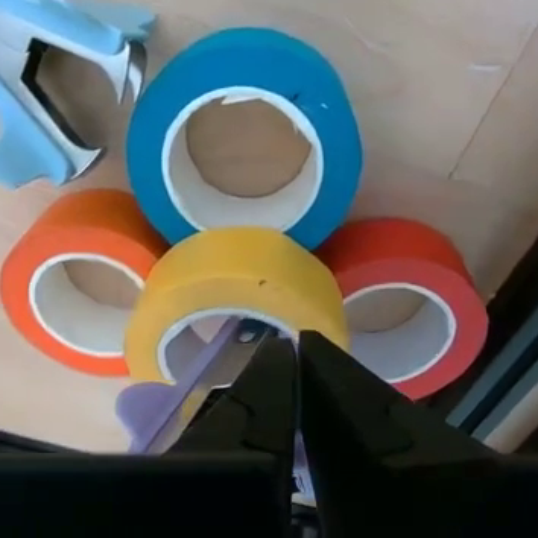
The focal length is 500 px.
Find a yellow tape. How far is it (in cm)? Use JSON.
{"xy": [234, 272], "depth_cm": 11.7}
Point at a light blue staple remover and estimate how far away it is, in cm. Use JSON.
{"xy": [2, 28], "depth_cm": 11.9}
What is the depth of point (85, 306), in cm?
18.1
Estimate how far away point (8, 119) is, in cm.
12.5
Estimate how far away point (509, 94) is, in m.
0.13
